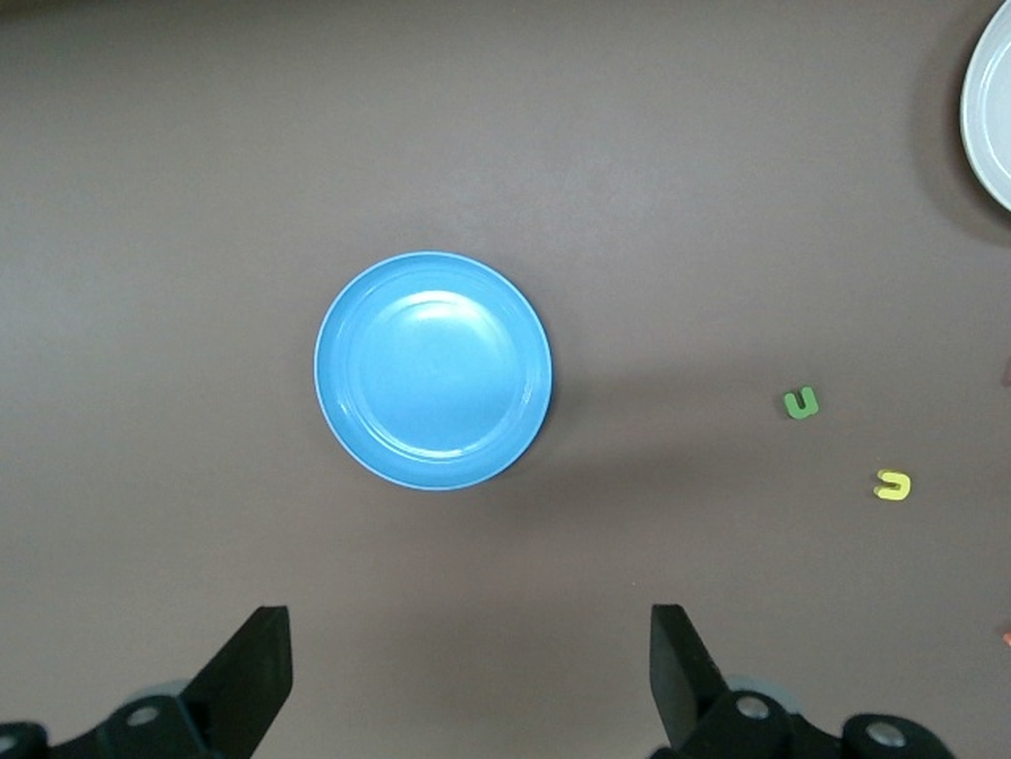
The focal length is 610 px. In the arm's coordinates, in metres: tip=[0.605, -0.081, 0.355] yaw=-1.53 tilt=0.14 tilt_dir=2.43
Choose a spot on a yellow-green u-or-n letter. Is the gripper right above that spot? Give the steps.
Yellow-green u-or-n letter: at (798, 410)
Where the gripper would land: (539, 379)
Error right in the image ≈ 0.213 m
Error up in the image ≈ -0.027 m
Image right, in the arm's axes = (cos(yaw), sin(yaw)) = (cos(-1.53), sin(-1.53)) = (0.041, -0.999)
Image up, in the arm's axes = (-sin(yaw), cos(yaw)) = (0.999, 0.041)
Move = error right × image right + error up × image up = 0.213 × (0.041, -0.999) + (-0.027) × (0.999, 0.041) = (-0.018, -0.214) m
New position = tip + move = (0.605, -0.081) + (-0.018, -0.214) = (0.587, -0.295) m
Distance to move = √((-0.018)² + (-0.214)²) = 0.215 m
Lined up (within 0.02 m)? 0.215 ≥ 0.02, so no
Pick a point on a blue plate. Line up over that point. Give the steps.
Blue plate: at (433, 354)
Where the gripper would land: (539, 379)
Error right in the image ≈ -0.090 m
Error up in the image ≈ 0.020 m
Image right, in the arm's axes = (cos(yaw), sin(yaw)) = (cos(-1.53), sin(-1.53)) = (0.041, -0.999)
Image up, in the arm's axes = (-sin(yaw), cos(yaw)) = (0.999, 0.041)
Move = error right × image right + error up × image up = -0.090 × (0.041, -0.999) + 0.020 × (0.999, 0.041) = (0.016, 0.091) m
New position = tip + move = (0.605, -0.081) + (0.016, 0.091) = (0.621, 0.010) m
Distance to move = √(0.016² + 0.091²) = 0.092 m
Lined up already (within 0.02 m)? 0.092 ≥ 0.02, so no
